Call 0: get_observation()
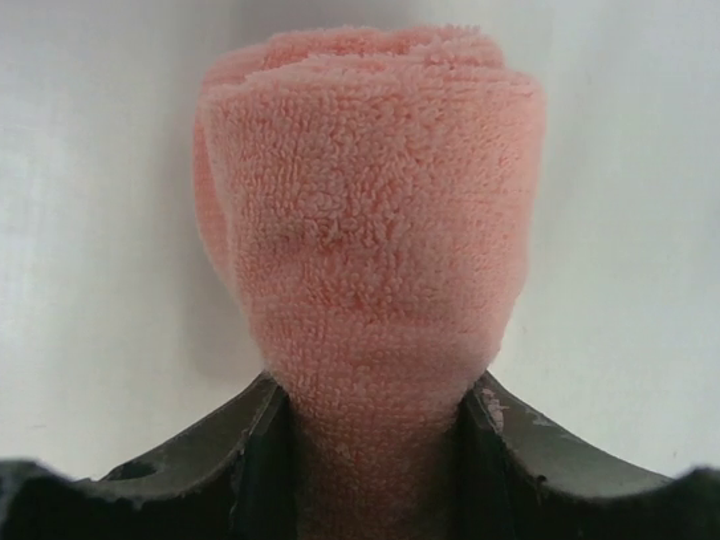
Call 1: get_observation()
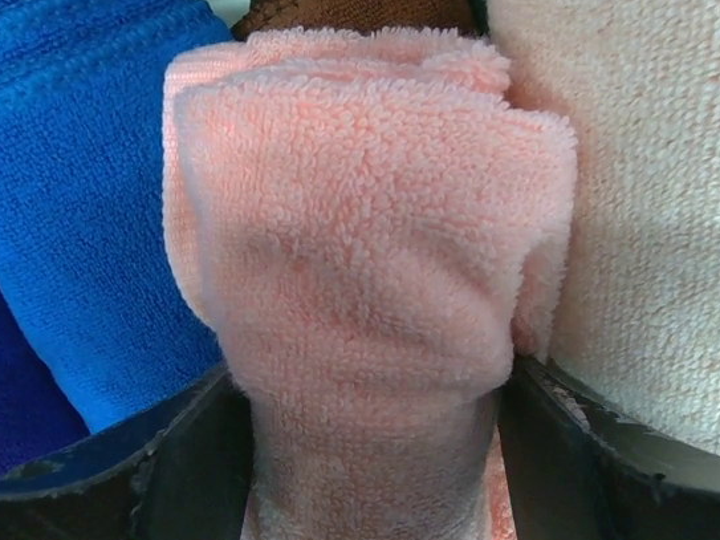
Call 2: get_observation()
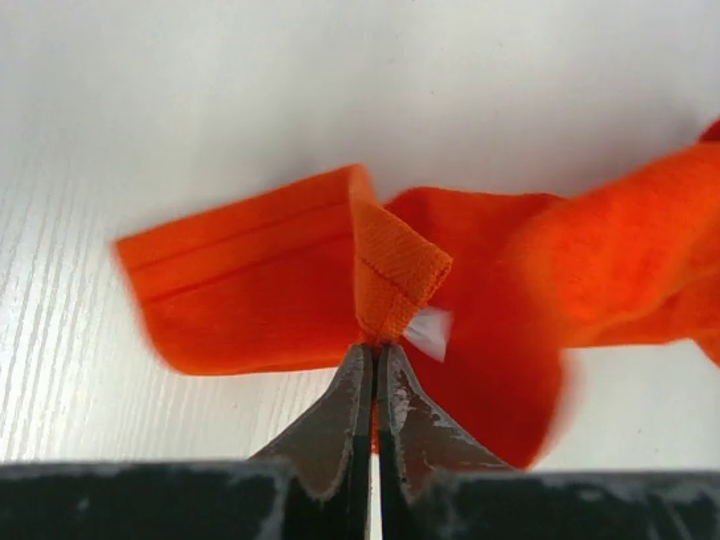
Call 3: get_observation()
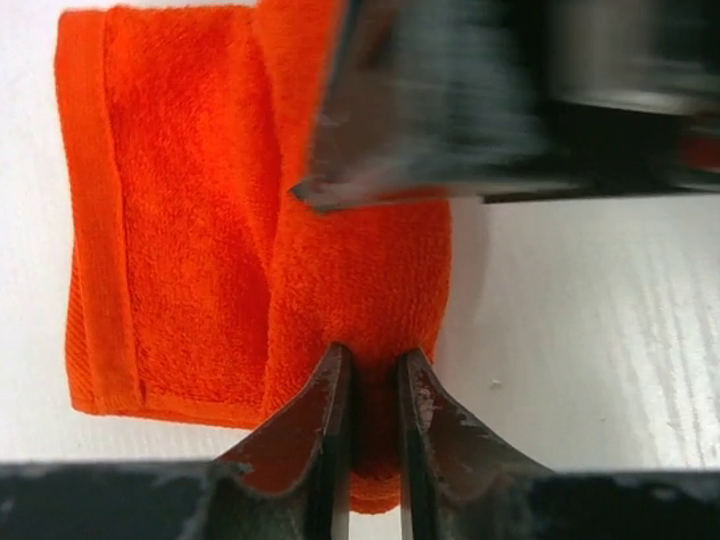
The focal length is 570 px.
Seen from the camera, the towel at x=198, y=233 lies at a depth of 17.2 centimeters.
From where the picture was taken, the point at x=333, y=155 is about 10.4 centimeters away.
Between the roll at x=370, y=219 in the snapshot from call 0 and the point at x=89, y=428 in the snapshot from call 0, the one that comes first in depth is the roll at x=370, y=219 in the snapshot from call 0.
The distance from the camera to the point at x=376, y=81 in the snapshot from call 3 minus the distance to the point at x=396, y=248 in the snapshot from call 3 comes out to -5.4 centimeters.
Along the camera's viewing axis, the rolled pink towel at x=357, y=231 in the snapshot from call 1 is 9.2 centimeters out.
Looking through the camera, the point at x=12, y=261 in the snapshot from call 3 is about 21.2 centimeters away.
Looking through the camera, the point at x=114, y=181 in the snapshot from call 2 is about 24.8 centimeters away.
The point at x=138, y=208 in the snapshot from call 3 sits 17.5 centimeters from the camera.
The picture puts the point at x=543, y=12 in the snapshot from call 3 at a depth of 6.0 centimeters.
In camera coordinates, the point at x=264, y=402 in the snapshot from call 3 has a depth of 15.5 centimeters.
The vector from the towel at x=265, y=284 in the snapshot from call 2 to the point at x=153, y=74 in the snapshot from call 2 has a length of 10.2 centimeters.
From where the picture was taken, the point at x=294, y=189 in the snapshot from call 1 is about 9.3 centimeters away.
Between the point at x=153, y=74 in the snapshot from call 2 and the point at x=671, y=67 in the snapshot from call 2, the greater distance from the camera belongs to the point at x=671, y=67 in the snapshot from call 2.
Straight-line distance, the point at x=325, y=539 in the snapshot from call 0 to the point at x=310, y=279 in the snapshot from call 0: 5.0 centimeters.
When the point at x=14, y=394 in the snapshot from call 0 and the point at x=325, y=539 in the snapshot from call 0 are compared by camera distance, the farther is the point at x=14, y=394 in the snapshot from call 0.
